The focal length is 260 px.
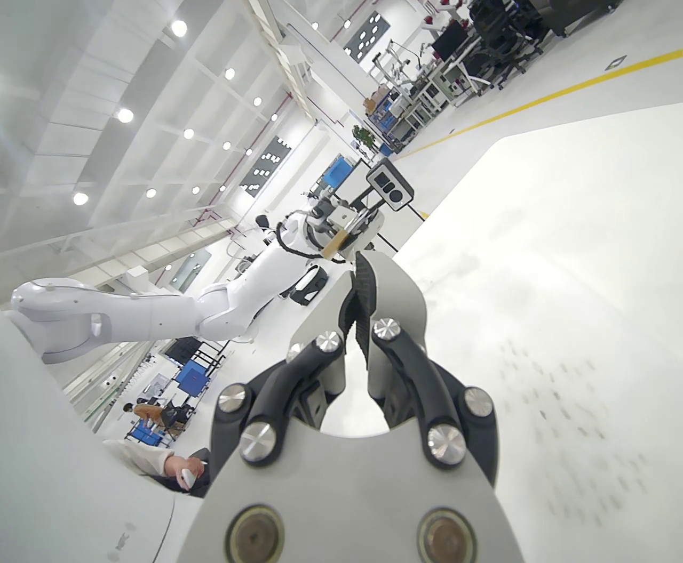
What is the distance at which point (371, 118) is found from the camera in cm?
578.7

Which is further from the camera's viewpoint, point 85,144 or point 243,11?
point 243,11

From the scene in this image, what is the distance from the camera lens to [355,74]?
5334 mm

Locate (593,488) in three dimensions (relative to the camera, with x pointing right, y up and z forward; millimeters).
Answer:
(151, -134, 135)

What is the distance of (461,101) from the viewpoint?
5.106 meters

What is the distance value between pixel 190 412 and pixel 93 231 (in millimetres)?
3749

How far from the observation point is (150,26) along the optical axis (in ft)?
8.623

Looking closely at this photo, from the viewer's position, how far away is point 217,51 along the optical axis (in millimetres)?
3858

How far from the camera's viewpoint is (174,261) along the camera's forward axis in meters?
6.079

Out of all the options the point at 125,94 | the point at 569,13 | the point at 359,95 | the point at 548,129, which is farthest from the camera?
the point at 359,95

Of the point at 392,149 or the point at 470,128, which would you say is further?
the point at 392,149

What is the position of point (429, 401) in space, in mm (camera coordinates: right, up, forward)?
(22, -34, 65)

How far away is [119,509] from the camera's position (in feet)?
0.833

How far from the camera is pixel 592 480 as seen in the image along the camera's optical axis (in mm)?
137

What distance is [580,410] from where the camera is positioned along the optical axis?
6.57 inches

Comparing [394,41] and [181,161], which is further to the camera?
[394,41]

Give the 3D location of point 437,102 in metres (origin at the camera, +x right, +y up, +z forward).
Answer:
(2.063, 3.725, 5.555)

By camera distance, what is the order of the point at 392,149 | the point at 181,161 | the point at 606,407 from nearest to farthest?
the point at 606,407
the point at 181,161
the point at 392,149

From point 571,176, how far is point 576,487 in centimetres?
35.1

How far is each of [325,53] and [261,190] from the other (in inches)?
130.99

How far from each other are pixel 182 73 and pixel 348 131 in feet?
12.977

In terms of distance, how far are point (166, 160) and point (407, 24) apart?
6.171 meters

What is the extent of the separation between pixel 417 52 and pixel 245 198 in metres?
5.355
